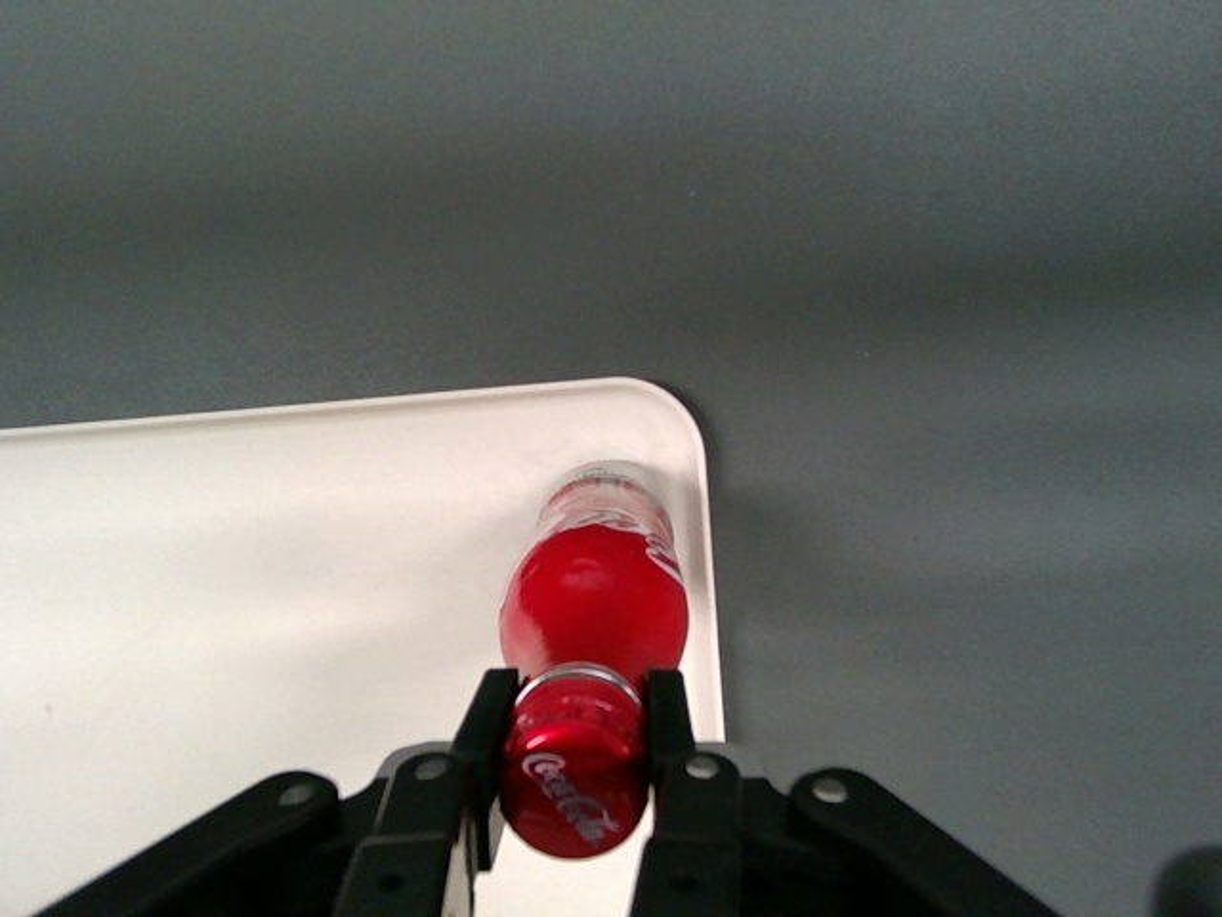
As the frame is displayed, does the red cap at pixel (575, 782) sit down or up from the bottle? down
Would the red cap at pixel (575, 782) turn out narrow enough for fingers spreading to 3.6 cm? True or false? true
